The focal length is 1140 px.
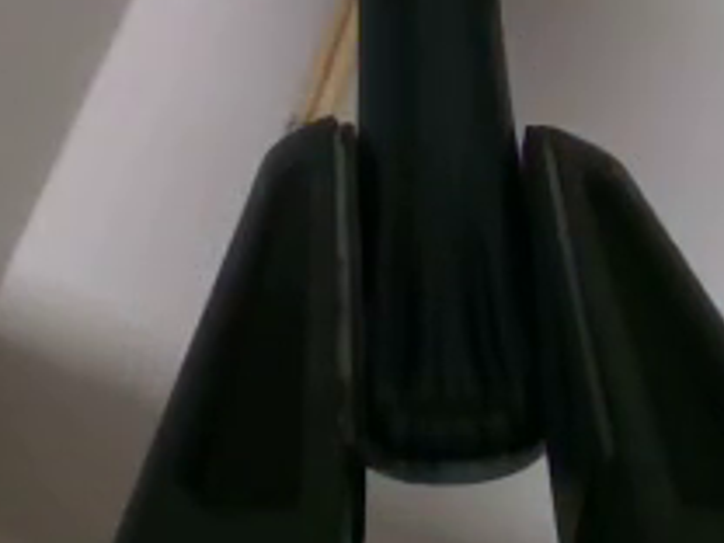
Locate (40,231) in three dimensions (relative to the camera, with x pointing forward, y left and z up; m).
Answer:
(0.413, 0.117, 0.015)

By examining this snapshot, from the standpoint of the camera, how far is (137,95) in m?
0.416

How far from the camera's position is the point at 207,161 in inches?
16.42

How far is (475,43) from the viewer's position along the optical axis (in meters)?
0.139

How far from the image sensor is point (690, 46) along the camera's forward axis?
0.411 metres

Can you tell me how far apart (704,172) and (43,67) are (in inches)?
9.16

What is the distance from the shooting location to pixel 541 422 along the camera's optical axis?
0.388 feet

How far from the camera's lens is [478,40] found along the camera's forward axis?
0.458 feet

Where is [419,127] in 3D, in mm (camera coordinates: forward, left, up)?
(134, -7, 17)

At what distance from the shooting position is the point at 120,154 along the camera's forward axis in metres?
0.415

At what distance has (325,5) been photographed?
41.8 centimetres

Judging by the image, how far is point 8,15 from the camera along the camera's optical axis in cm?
33.7

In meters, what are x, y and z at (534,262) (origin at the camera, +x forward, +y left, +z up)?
(0.124, -0.019, 0.001)
